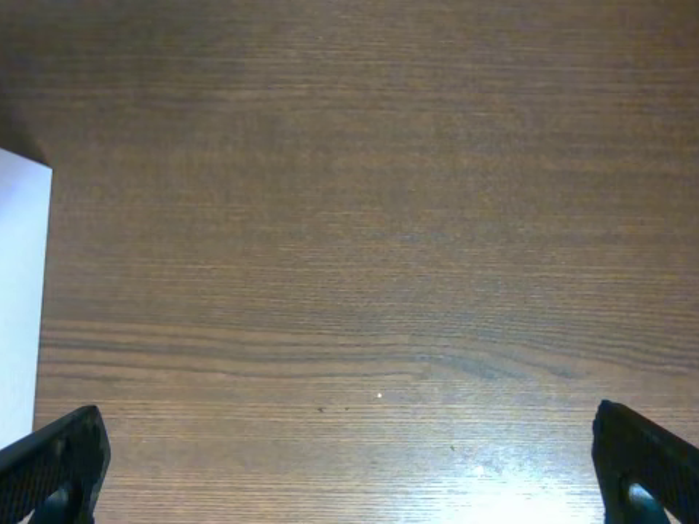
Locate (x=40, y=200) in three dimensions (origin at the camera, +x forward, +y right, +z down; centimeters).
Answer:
(28.0, -18.9, -3.8)

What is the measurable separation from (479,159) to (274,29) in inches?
6.20

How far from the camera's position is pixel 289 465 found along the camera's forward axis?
11.61 inches

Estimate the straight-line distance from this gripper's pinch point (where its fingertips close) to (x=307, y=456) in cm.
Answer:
22.0

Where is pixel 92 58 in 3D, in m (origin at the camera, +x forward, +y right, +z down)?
(0.297, -0.166, -0.131)

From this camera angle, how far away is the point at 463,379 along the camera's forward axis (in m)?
0.302

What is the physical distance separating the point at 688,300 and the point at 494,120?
0.172 m

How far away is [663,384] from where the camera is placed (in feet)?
1.015

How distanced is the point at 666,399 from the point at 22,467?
1.160 ft

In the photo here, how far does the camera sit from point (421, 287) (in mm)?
303

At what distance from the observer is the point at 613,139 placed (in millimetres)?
313

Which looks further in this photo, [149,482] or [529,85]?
[529,85]

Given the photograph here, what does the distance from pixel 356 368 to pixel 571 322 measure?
14.2 cm

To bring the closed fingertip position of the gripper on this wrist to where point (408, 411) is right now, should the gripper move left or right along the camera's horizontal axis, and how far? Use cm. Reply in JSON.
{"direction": "right", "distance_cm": 4.1}

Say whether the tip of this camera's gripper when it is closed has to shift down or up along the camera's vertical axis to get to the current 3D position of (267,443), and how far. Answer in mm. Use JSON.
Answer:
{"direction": "down", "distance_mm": 79}

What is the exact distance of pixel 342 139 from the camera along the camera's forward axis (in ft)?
0.996

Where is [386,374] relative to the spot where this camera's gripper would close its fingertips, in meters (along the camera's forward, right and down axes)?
(0.205, 0.027, 0.037)

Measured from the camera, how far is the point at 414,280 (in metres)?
0.303

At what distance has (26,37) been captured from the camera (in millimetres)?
295

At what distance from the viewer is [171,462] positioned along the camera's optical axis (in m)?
0.291

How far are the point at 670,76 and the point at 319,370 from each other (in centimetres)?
30.1

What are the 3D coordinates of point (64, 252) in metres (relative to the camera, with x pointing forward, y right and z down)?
(0.292, -0.180, -0.006)

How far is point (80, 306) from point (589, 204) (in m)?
0.332
